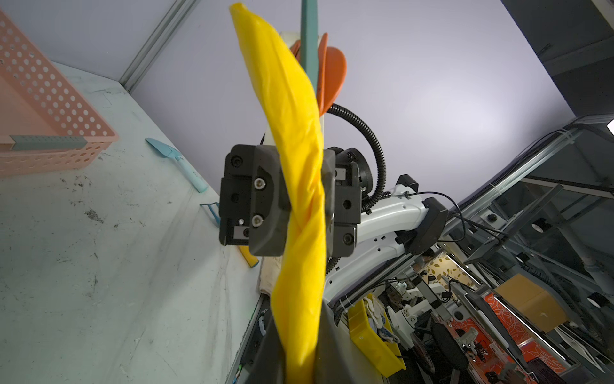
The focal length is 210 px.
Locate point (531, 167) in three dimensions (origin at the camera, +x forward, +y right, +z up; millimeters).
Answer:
(628, 672, 60)

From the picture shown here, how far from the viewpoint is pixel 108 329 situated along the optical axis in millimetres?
271

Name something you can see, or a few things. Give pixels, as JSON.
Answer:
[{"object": "roll", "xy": [295, 132]}]

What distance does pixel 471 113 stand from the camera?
643 mm

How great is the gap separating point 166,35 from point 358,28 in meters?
0.579

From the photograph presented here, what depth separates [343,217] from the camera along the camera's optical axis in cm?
16.2

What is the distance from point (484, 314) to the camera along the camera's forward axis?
53.1 cm

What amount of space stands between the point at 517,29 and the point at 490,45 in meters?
0.071

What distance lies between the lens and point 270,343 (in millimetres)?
69

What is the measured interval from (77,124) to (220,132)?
1.213 ft

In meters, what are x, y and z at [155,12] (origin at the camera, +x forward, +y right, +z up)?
(0.616, -0.416, 0.471)

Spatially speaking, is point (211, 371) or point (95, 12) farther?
point (95, 12)

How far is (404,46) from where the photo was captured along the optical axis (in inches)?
24.61

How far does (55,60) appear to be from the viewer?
0.518 metres

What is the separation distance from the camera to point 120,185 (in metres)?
0.426

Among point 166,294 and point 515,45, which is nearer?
point 166,294

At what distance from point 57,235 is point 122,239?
76 millimetres

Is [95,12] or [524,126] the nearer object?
[95,12]
